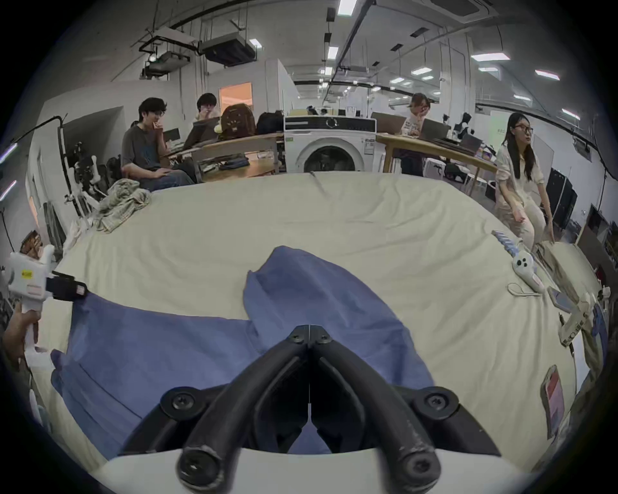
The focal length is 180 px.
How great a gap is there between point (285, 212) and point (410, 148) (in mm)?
1042

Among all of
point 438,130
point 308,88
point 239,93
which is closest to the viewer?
point 438,130

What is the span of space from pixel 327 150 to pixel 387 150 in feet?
1.30

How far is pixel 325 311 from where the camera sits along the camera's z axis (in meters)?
0.23

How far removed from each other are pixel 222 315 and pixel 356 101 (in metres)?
8.02

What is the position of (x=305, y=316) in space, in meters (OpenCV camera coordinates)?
(-0.004, 0.088, 0.221)

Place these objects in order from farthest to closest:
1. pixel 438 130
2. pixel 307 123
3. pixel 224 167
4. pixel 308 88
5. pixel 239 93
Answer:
pixel 308 88 → pixel 239 93 → pixel 224 167 → pixel 438 130 → pixel 307 123

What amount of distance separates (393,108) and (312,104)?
10.511 feet

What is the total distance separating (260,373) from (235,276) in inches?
9.41

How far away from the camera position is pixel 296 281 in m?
0.26

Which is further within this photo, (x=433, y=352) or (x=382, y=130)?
(x=382, y=130)

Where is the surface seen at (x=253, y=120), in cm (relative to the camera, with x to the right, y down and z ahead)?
(-36.4, -83.1, 97.5)

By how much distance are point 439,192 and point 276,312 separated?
0.73 m

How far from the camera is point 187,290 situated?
0.25 metres

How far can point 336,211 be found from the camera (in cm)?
44.1

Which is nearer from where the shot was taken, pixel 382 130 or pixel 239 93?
pixel 382 130

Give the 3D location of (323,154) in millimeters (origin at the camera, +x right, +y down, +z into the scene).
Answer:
(91, -580, 1054)

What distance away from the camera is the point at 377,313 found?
215 millimetres

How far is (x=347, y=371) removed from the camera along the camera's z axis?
0.07 metres

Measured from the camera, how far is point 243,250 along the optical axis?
0.33 metres

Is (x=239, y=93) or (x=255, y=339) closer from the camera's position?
(x=255, y=339)

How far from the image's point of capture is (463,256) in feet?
0.99

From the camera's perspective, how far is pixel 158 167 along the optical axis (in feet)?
3.61
